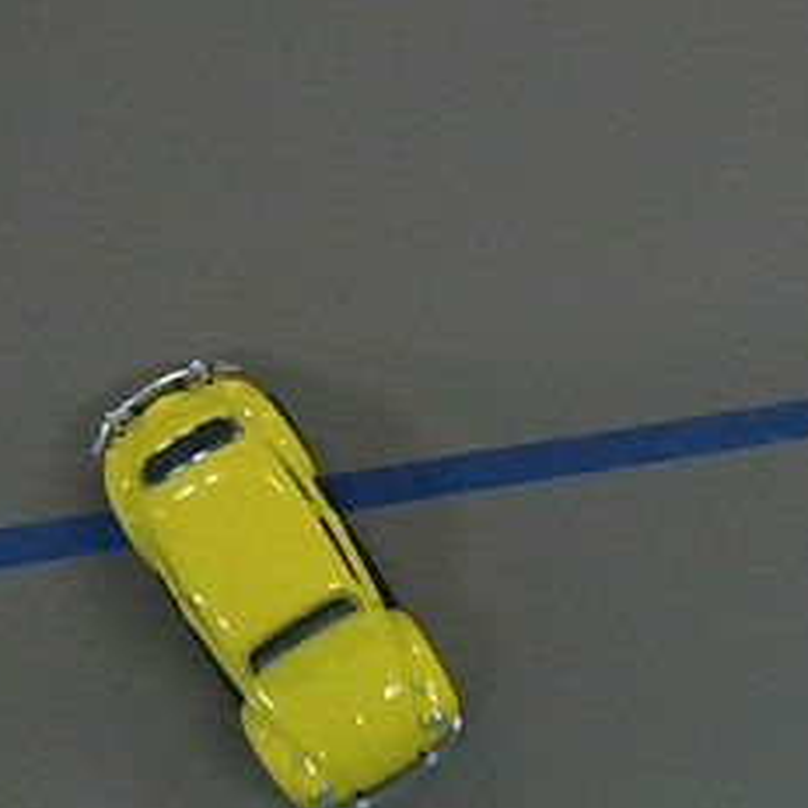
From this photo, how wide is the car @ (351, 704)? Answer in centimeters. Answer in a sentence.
To grasp the car @ (351, 704), the gripper must open about 4 centimeters.

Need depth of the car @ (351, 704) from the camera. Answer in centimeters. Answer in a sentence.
The camera sees the car @ (351, 704) at a depth of 37 centimeters.

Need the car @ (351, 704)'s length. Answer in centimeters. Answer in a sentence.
Lengthwise, the car @ (351, 704) comes in at around 12 centimeters.

